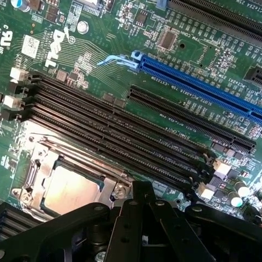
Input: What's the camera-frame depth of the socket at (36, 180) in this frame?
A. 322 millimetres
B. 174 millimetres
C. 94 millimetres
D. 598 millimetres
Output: B
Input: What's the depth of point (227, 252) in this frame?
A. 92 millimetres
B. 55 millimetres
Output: A
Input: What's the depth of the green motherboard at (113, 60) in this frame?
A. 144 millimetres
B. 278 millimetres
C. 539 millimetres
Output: A
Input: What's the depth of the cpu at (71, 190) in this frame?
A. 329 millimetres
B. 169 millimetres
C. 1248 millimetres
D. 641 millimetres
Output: B
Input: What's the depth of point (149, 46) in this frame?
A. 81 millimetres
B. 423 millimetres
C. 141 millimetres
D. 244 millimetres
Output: C
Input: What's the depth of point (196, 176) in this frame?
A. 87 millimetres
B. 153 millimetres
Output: B
